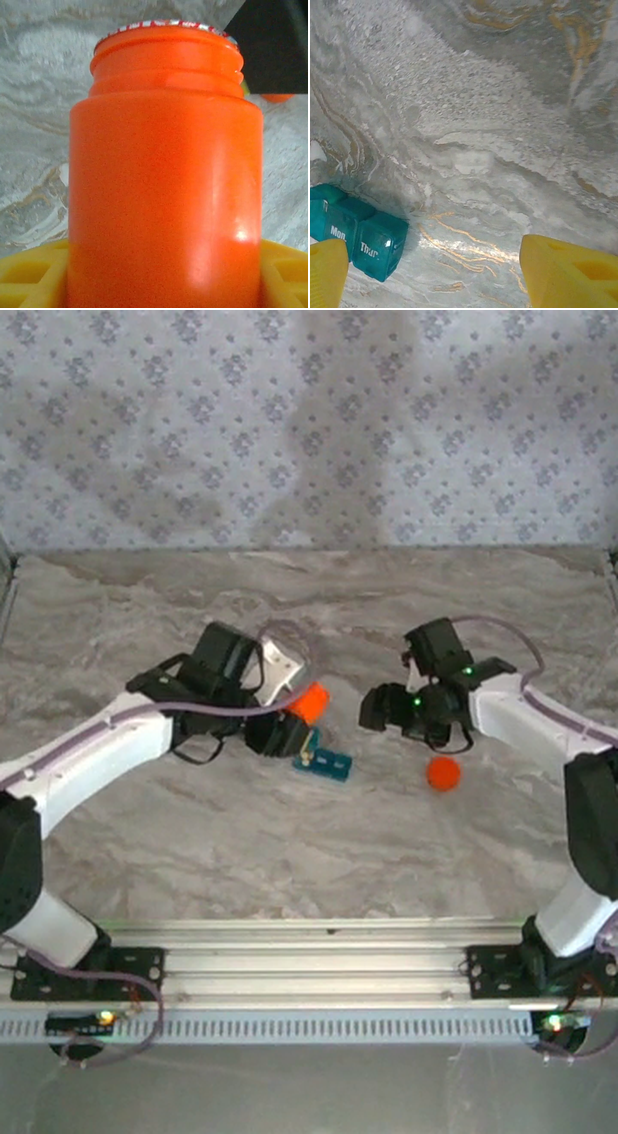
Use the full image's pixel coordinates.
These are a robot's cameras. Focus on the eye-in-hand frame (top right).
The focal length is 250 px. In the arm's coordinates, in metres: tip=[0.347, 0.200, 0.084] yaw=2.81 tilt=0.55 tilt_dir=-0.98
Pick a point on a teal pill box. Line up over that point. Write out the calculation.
Teal pill box: pixel (355, 234)
Spot straight below the gripper: (481, 198)
Gap right in the image ≈ -0.080 m
Gap up in the image ≈ -0.029 m
Image right, in the arm's axes = (cos(yaw), sin(yaw)) = (cos(2.81), sin(2.81)) = (-0.946, 0.326)
Image up, in the arm's axes = (-sin(yaw), cos(yaw)) = (-0.326, -0.946)
Move = gap right × image right + gap up × image up = -0.080 × (-0.946, 0.326) + (-0.029) × (-0.326, -0.946) = (0.085, 0.001) m
Goal = tip + move = (0.347, 0.200) + (0.085, 0.001) = (0.432, 0.201) m
Distance to move = √(0.085² + 0.001²) = 0.085 m
Lined up to begin with (within 0.02 m)? 0.085 ≥ 0.02, so no
